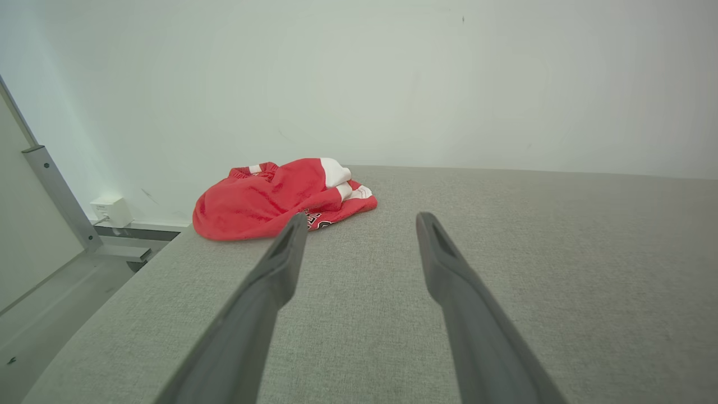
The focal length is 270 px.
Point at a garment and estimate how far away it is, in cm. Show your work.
Pixel: (269, 200)
Edges: (193, 212), (362, 185)
Span in the image = sqrt((362 - 193)^2 + (212 - 185)^2) = 171 px
True span: about 23.4 cm
Distance = focal length * true span / span in the image = 270 * 23.4 / 171 = 36.9 cm
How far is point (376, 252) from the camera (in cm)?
28.7
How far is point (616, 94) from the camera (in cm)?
53.8
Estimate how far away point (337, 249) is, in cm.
29.5
